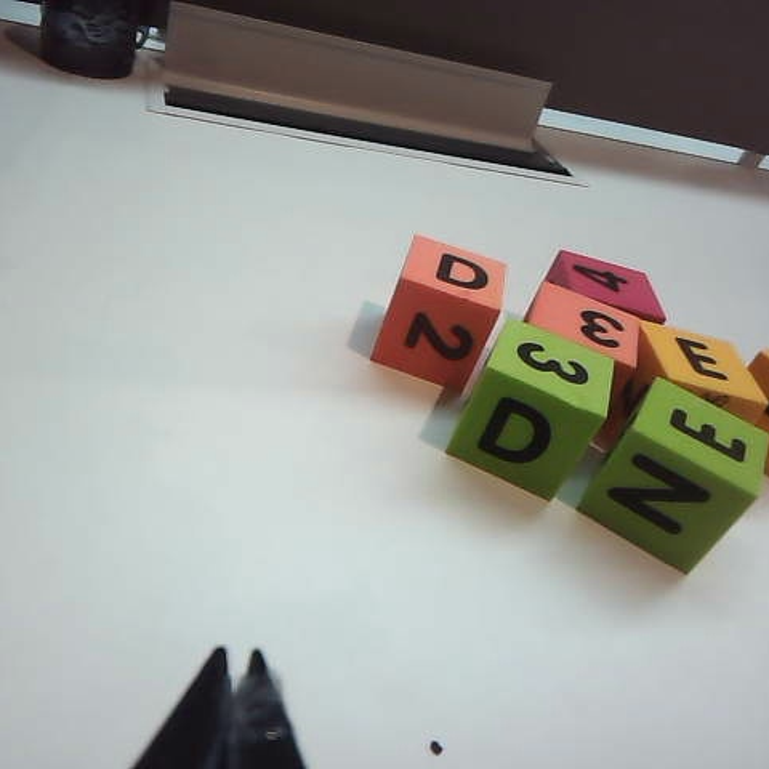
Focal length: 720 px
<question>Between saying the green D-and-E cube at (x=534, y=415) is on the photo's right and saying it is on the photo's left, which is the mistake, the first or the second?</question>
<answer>The second.</answer>
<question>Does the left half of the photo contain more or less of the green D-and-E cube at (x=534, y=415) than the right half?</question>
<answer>Less.</answer>
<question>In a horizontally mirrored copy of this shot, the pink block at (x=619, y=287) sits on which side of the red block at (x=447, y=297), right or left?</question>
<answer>Left.</answer>
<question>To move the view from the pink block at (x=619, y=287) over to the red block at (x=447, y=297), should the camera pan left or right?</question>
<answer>Left.</answer>
